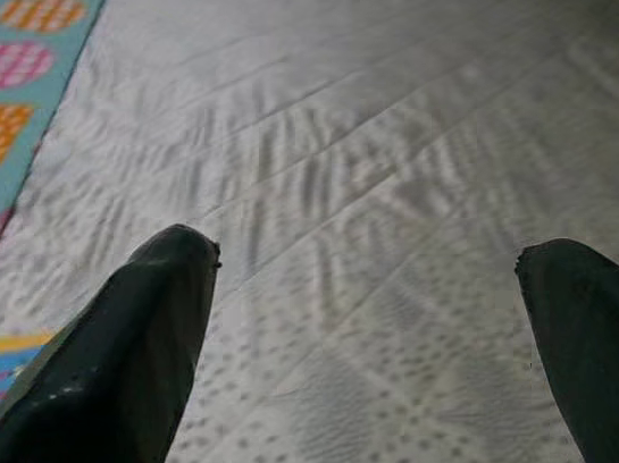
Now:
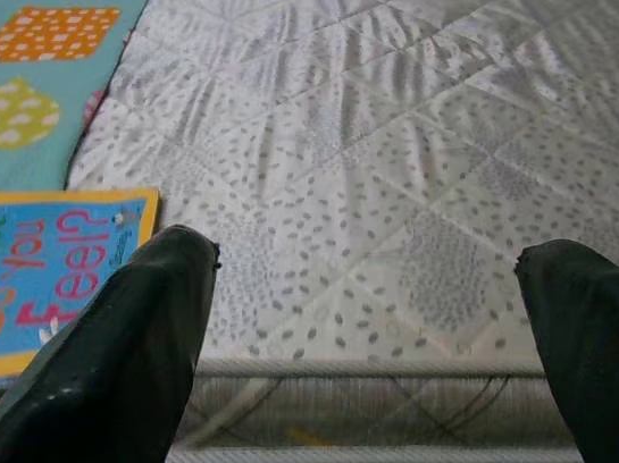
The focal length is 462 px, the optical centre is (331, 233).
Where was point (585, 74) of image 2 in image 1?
[476, 184]
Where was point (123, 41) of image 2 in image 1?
[33, 147]
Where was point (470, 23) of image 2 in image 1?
[378, 125]
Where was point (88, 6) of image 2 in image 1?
out of view
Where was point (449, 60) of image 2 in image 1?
[356, 169]
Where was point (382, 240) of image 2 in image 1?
[278, 380]
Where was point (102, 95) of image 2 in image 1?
[7, 215]
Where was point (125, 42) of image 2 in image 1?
[35, 148]
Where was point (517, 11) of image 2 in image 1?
[422, 112]
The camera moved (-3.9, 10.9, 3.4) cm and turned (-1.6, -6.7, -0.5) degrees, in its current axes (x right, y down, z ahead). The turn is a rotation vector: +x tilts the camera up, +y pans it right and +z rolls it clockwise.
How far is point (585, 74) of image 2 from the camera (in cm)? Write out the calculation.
Same point in image 1: (476, 184)
Lens distortion: small
With the camera's turn undone = (476, 184) rotated by (1.6, 6.7, 0.5) degrees = (539, 170)
Parallax in y = 170 - 74 = 96 px
Pixels from centre = 170 - 233 = -63 px
Depth = (focal length * move down - pixels from centre * move ahead) / parallax = (462 * 10.9 - (-63) * 3.4) / 96 = (5035.8 - (-214.2)) / 96 = 5250 / 96 = 54.7 cm
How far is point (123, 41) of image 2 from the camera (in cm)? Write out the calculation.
Same point in image 1: (33, 147)
Lens distortion: small
With the camera's turn undone = (33, 147) rotated by (1.6, 6.7, 0.5) degrees = (104, 137)
Parallax in y = 137 - 41 = 96 px
Pixels from centre = 137 - 233 = -96 px
Depth = (focal length * move down - pixels from centre * move ahead) / parallax = (462 * 10.9 - (-96) * 3.4) / 96 = (5035.8 - (-326.4)) / 96 = 5362.2 / 96 = 55.9 cm
